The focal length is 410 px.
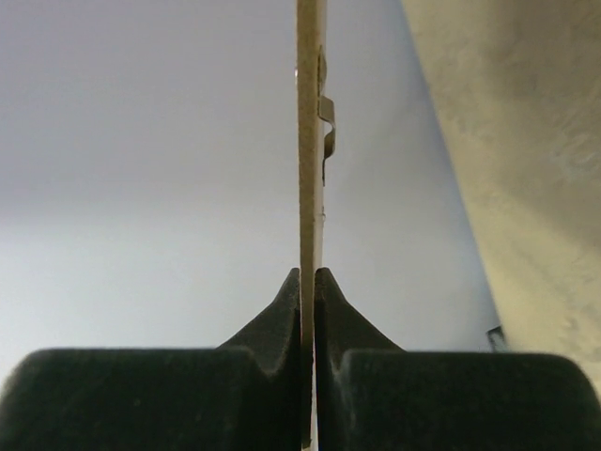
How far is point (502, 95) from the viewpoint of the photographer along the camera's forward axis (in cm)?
36.9

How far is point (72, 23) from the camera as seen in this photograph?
485 mm

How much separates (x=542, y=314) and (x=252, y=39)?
0.492 m

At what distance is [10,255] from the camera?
0.553m

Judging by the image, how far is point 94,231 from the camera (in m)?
0.558

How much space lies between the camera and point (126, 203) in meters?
0.552

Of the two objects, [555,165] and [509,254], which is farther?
[509,254]

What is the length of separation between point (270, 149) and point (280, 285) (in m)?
0.201

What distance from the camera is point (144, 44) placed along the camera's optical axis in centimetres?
50.1

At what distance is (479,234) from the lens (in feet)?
1.847

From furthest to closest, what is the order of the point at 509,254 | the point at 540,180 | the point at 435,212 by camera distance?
1. the point at 435,212
2. the point at 509,254
3. the point at 540,180

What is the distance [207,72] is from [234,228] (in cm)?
20.8

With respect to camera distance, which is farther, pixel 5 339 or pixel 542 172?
pixel 5 339

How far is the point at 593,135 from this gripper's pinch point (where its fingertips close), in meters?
0.262

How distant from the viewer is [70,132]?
518mm

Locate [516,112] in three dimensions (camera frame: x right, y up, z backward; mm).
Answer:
(195, 102, -360)

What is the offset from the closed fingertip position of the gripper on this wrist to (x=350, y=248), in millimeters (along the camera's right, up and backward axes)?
(72, -17, -462)

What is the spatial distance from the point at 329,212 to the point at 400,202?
0.108m

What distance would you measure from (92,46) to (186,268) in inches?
11.91

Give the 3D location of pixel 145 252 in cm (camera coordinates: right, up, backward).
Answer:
(-21.6, -3.8, -57.4)

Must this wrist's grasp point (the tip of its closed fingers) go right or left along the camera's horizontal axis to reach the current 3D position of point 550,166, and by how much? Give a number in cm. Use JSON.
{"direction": "right", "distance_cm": 21.5}

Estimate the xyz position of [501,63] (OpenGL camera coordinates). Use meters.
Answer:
(0.177, 0.142, -0.352)

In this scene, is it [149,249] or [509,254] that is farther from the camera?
[149,249]

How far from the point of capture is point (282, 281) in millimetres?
613

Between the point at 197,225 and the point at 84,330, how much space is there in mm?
231

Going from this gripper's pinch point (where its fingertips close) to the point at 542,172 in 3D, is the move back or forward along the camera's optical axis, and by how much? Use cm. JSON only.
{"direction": "forward", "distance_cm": 21.3}

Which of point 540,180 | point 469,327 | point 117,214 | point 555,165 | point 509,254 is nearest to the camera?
point 555,165
